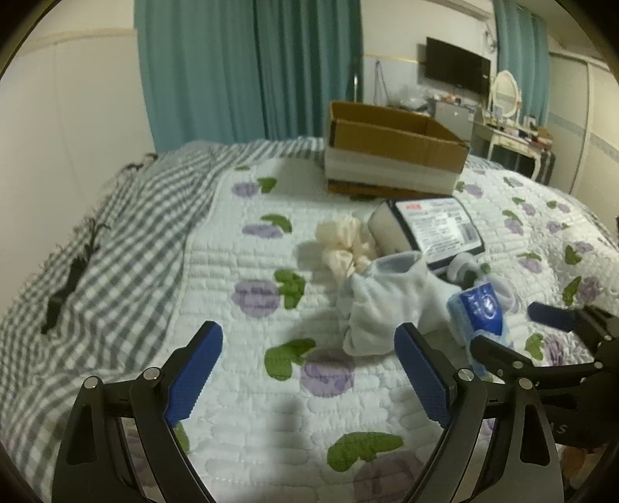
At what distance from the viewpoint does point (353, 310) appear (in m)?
0.150

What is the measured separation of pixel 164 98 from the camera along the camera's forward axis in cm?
64.7

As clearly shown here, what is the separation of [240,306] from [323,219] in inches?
6.65

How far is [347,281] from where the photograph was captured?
166 millimetres

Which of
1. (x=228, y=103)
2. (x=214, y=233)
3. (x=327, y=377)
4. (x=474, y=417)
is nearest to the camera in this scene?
(x=474, y=417)

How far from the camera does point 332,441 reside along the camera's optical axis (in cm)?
12.5

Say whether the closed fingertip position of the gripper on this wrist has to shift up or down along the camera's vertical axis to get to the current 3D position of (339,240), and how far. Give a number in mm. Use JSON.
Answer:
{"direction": "up", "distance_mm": 53}

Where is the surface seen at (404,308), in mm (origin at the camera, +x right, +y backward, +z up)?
(68, -156, -34)

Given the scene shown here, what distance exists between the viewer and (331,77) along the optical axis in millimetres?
1662

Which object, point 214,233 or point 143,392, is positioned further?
point 214,233

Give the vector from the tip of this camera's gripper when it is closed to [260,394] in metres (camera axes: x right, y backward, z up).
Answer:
(-0.033, -0.021, -0.063)

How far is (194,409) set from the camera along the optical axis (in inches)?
5.36

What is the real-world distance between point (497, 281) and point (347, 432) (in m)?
0.192

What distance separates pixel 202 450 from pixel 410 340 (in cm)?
15.2

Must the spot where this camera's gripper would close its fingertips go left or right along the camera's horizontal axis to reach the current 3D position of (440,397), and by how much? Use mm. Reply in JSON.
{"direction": "right", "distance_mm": 47}

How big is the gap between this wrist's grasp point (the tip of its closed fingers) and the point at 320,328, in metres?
0.075

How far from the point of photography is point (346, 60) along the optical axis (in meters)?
1.539

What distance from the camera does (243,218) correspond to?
30.5cm

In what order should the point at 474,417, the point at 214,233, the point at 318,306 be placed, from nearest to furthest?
the point at 474,417 < the point at 318,306 < the point at 214,233

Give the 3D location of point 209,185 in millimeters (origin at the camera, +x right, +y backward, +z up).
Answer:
(-163, -363, 125)

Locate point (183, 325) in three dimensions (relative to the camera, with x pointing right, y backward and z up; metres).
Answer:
(-0.111, -0.189, -0.059)

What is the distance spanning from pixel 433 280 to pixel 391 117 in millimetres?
389

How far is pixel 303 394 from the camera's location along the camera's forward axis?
15.3 cm

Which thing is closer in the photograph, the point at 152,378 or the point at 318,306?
the point at 152,378

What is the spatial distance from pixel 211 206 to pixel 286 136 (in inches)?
79.98

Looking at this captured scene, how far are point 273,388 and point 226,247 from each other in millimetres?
151

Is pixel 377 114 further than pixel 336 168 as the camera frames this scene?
Yes
